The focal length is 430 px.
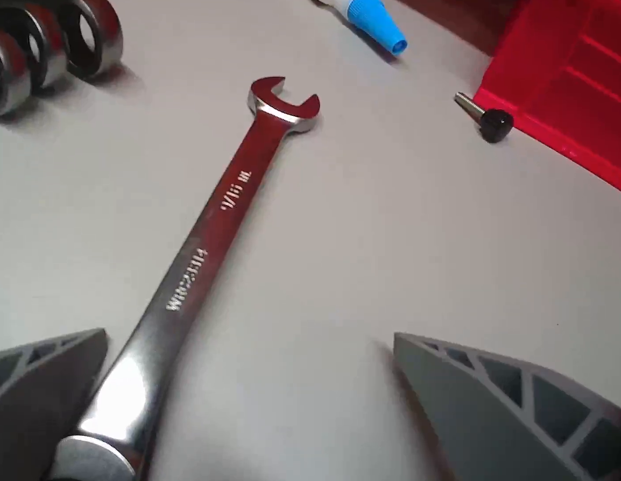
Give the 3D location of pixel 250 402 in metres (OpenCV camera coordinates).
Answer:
(-0.016, 0.045, 0.116)

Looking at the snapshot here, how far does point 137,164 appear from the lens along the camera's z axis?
0.149 m

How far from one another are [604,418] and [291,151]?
13.3cm

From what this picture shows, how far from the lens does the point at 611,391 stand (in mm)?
147

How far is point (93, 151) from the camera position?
5.80 inches

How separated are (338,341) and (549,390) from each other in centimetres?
6.5

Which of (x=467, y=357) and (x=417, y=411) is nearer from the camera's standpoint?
(x=467, y=357)

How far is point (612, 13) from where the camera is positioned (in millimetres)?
157

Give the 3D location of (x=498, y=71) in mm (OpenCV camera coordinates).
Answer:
(91, -80, 205)

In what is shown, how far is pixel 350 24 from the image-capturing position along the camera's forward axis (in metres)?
0.233

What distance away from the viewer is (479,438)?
0.082 metres

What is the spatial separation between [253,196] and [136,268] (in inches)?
1.80

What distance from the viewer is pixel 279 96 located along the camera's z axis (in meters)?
0.187

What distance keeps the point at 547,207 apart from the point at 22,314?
204 mm

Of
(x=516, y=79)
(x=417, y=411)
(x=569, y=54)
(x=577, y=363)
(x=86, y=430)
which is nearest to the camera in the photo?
(x=86, y=430)

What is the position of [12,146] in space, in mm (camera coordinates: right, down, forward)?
(-108, -34, 140)

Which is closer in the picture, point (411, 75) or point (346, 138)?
point (346, 138)

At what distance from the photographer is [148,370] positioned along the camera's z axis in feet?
0.352

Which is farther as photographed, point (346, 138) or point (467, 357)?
point (346, 138)

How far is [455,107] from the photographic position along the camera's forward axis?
0.212m

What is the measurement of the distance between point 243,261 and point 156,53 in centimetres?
11.4

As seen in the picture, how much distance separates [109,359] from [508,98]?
20.8 centimetres

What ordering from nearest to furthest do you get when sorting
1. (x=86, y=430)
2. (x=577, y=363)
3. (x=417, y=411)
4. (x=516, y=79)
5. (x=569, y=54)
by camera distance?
(x=86, y=430), (x=417, y=411), (x=577, y=363), (x=569, y=54), (x=516, y=79)
